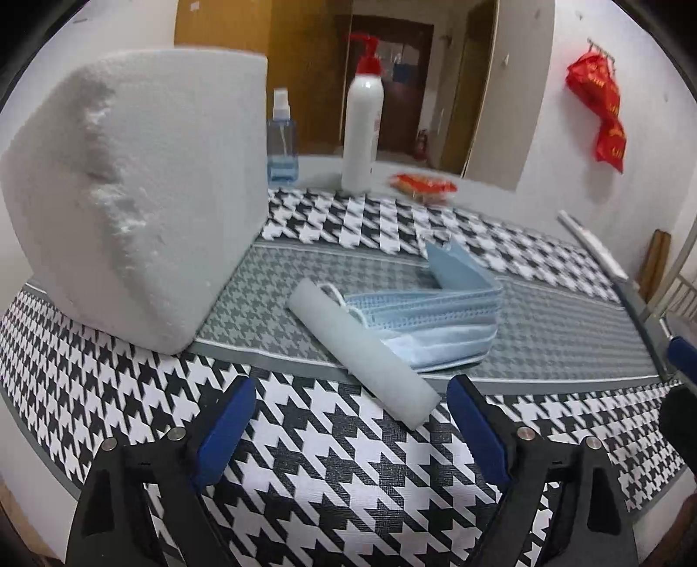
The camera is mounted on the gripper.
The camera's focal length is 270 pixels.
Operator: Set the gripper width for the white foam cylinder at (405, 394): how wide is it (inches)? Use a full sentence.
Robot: Edge to edge, the white foam cylinder at (405, 394) spans 0.9 inches.
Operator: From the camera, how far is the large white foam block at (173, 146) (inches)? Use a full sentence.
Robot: The camera is separated from the large white foam block at (173, 146) by 3.5 inches.
